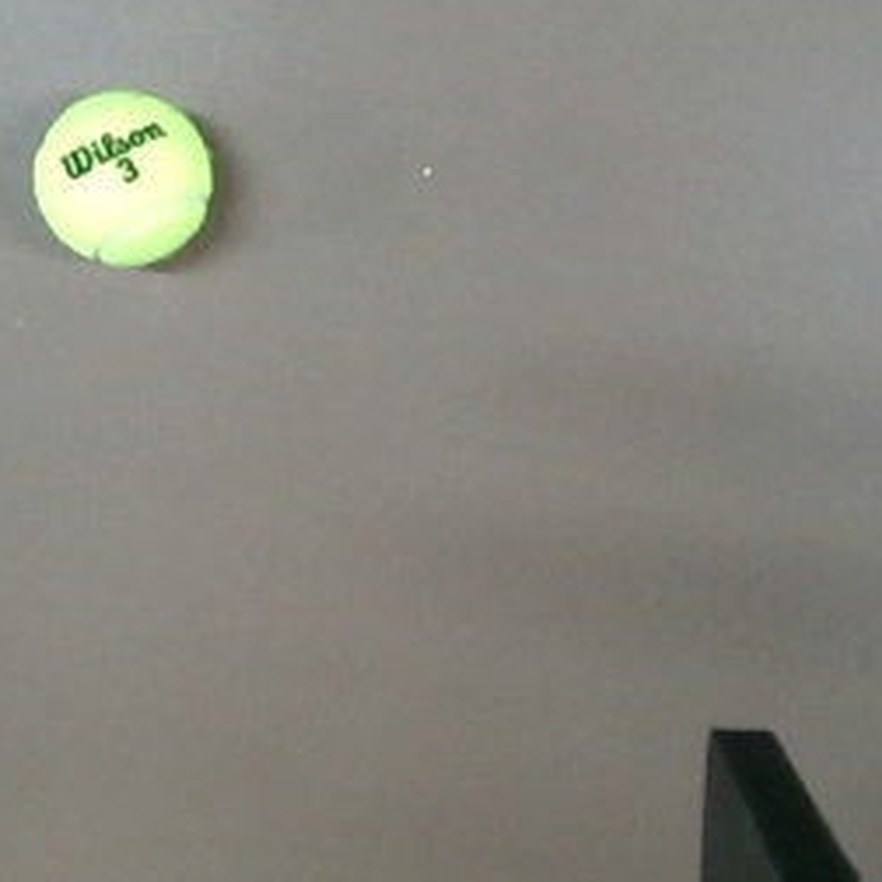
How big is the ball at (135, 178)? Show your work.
Actual size ≈ 6.6 cm
Edges: (36, 178), (211, 178)
Size in the image = 211 − 36 = 175 px
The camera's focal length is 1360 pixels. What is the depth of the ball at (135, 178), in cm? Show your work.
Depth = focal length × actual size ÷ size in the image = 1360 × 6.6 ÷ 175 = 51.3 cm
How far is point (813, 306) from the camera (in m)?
0.584
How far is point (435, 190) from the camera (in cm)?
57.5
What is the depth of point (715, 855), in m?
0.149
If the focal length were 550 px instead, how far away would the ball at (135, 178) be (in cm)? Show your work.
Depth = focal length × actual size ÷ size in the image = 550 × 6.6 ÷ 175 = 20.7 cm
